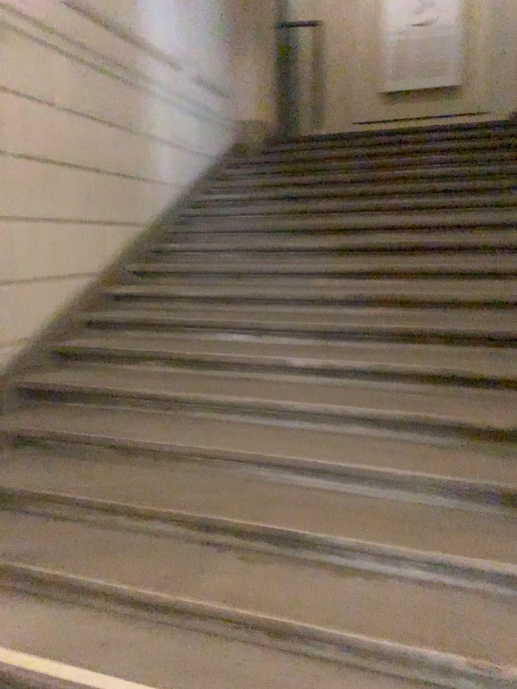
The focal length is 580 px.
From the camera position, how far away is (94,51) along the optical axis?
3.88 m

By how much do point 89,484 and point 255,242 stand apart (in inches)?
91.0

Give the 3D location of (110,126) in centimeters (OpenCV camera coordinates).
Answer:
(-105, -153, 408)

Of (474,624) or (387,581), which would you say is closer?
(474,624)

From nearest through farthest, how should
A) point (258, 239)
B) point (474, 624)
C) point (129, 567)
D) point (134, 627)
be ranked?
1. point (474, 624)
2. point (134, 627)
3. point (129, 567)
4. point (258, 239)

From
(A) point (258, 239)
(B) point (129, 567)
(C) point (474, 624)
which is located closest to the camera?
(C) point (474, 624)

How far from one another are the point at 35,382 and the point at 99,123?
6.43 feet

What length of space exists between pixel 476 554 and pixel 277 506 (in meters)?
0.73

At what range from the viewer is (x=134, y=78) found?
4.39 metres

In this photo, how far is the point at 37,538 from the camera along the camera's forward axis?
2.28 m

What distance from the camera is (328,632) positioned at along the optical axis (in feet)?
5.76

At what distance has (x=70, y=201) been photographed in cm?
366

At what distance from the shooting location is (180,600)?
192 cm

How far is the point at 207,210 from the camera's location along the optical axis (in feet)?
16.1

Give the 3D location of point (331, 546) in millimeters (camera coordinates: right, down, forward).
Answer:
(257, 732, 2070)

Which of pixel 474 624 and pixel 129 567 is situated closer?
pixel 474 624

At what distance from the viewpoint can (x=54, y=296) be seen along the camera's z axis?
3543 mm

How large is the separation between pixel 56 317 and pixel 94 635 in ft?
6.83

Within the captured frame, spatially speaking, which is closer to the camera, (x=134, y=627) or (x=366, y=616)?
(x=366, y=616)

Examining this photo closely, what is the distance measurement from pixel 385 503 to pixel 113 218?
114 inches

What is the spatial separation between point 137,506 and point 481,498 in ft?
4.44

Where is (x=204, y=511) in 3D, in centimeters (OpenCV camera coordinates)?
(-22, 66, 226)

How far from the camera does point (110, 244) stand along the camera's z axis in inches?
162
